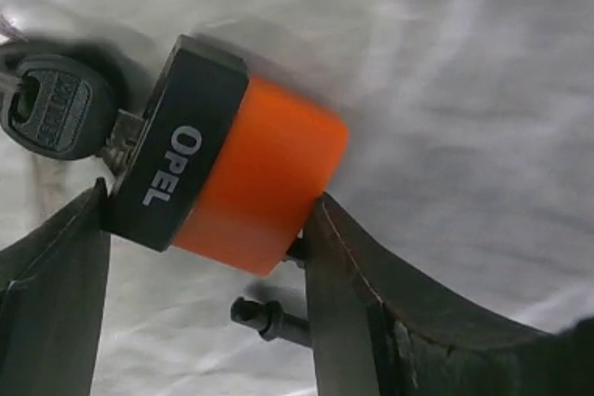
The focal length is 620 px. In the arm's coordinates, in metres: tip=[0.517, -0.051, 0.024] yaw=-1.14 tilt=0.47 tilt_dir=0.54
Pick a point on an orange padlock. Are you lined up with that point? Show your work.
Orange padlock: pixel (256, 180)
Going straight down, the gripper lands at: (204, 205)
Gap right in the image ≈ 0.012 m
Gap up in the image ≈ 0.012 m
Image right, in the arm's axes = (cos(yaw), sin(yaw)) = (cos(-1.14), sin(-1.14)) = (0.418, -0.909)
Image up, in the arm's axes = (-sin(yaw), cos(yaw)) = (0.909, 0.418)
Move = gap right × image right + gap up × image up = 0.012 × (0.418, -0.909) + 0.012 × (0.909, 0.418) = (0.016, -0.006) m
Target = tip + move = (0.517, -0.051) + (0.016, -0.006) = (0.533, -0.057) m
Distance to move = √(0.016² + (-0.006)²) = 0.017 m
Lined up (within 0.02 m)? 0.017 < 0.02, so yes
